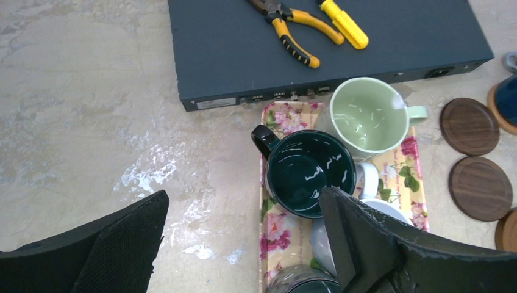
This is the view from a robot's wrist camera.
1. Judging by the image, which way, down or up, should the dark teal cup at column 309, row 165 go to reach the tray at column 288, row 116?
up
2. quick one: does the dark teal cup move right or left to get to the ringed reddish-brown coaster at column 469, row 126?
right
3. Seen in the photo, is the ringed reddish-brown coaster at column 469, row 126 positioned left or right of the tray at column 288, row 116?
right
